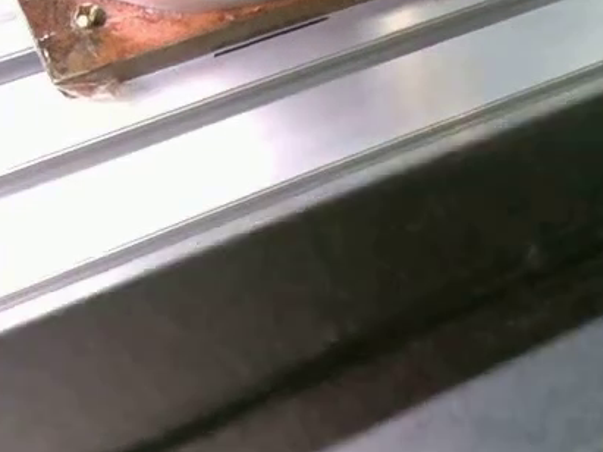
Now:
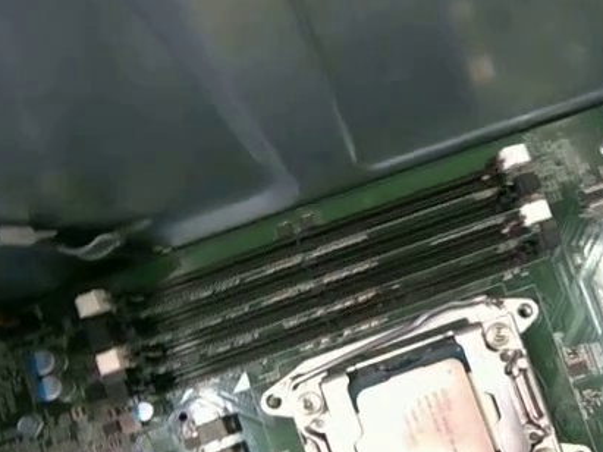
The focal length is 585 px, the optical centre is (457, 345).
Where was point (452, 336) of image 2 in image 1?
out of view
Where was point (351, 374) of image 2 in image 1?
out of view
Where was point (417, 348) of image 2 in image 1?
out of view
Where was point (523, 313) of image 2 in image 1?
out of view
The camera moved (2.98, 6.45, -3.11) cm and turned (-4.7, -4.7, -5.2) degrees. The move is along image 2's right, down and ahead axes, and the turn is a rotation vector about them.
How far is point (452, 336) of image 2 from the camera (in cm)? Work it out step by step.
Same point in image 1: out of view, so can't triangulate
Depth by eye ≈ 20.4 cm
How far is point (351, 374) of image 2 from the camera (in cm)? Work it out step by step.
Same point in image 1: out of view, so can't triangulate
Depth by eye ≈ 20.3 cm
